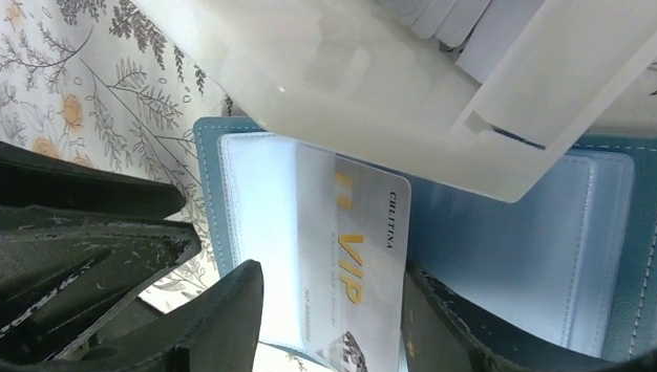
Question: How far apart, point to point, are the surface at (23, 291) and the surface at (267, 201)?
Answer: Roughly 9.3 centimetres.

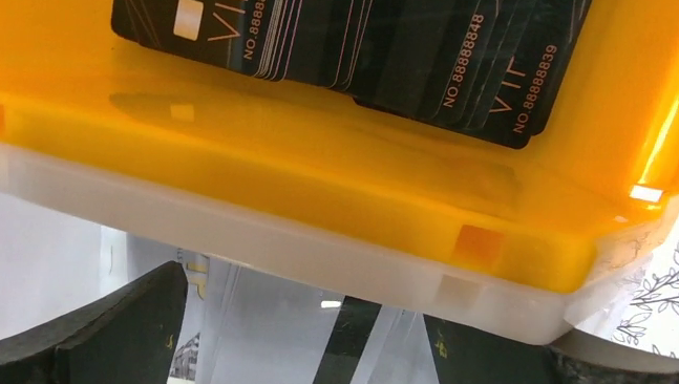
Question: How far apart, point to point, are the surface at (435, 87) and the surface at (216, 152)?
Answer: Roughly 8.0 centimetres.

